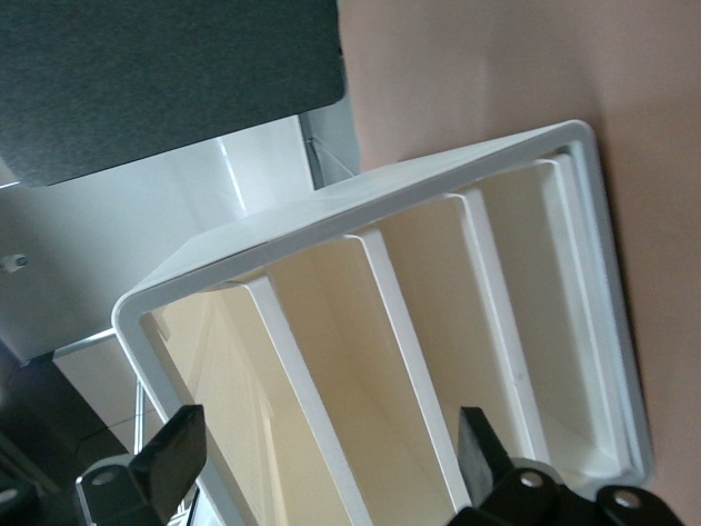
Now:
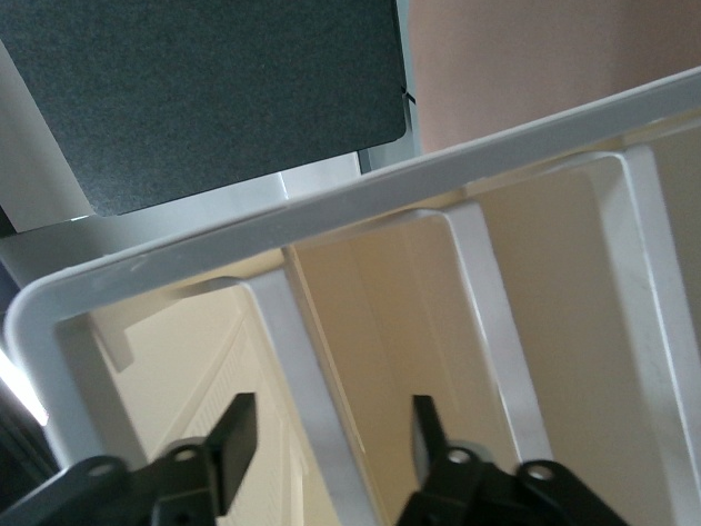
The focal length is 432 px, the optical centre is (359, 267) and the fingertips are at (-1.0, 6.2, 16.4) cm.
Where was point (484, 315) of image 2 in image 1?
[388, 304]
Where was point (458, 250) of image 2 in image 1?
[369, 260]
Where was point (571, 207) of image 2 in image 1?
[442, 219]
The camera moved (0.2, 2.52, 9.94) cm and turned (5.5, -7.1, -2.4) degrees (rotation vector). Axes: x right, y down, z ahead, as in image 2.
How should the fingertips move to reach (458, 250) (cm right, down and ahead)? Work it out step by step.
Same point in image 1: (369, 260)
Lens distortion: small
With the camera's turn undone = (369, 260) rotated by (-5.5, 7.1, 2.4) degrees = (423, 303)
Shift in y = 303 - 250 = 53 px
Pixels from centre = 303 - 267 = 36 px
Depth = (focal length * move down - pixels from centre * move ahead) / shift = (432 * 2.52 - 36 * 9.94) / 53 = (1088.64 - 357.84) / 53 = 730.8 / 53 = 13.8 cm
Right of the camera = (x - centre x) * depth / focal length = (458 - 359) * 13.8 / 432 = 3.2 cm
Down from the camera = (y - centre y) * depth / focal length = (250 - 267) * 13.8 / 432 = -0.5 cm
Offset = (right, down, depth) - fingertips = (3.2, -0.5, 13.8) - (-1.0, 6.2, 16.4) = (4.2, -6.7, -2.6) cm
Between the fingers? no
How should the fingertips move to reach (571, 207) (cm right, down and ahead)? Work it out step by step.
Same point in image 1: (442, 219)
Lens distortion: small
With the camera's turn undone = (442, 219) rotated by (-5.5, 7.1, 2.4) degrees = (500, 265)
Shift in x = 500 - 571 = -71 px
Pixels from centre = 500 - 359 = 141 px
Depth = (focal length * move right - pixels from centre * move ahead) / shift = (432 * 0.2 - 141 * 9.94) / (-71) = (86.4 - 1401.54) / (-71) = -1315.14 / (-71) = 18.5 cm
Right of the camera = (x - centre x) * depth / focal length = (571 - 359) * 18.5 / 432 = 9.1 cm
Down from the camera = (y - centre y) * depth / focal length = (207 - 267) * 18.5 / 432 = -2.6 cm
Offset = (right, down, depth) - fingertips = (9.1, -2.6, 18.5) - (-1.0, 6.2, 16.4) = (10.1, -8.8, 2.1) cm
Between the fingers? no
